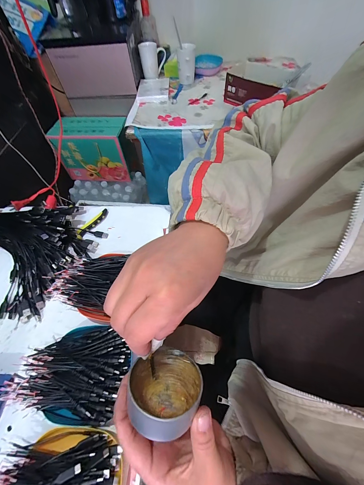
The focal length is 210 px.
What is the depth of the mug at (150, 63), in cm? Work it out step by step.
Edges: (151, 41), (151, 79)
Actual size: about 16.5 cm
Apparent size = 79 - 41 = 38 px
Distance = focal length * actual size / apparent size = 210 * 16.5 / 38 = 91.2 cm
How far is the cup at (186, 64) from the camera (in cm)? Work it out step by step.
Edges: (186, 43), (186, 85)
Actual size: about 17.9 cm
Apparent size = 85 - 43 = 42 px
Distance = focal length * actual size / apparent size = 210 * 17.9 / 42 = 89.5 cm
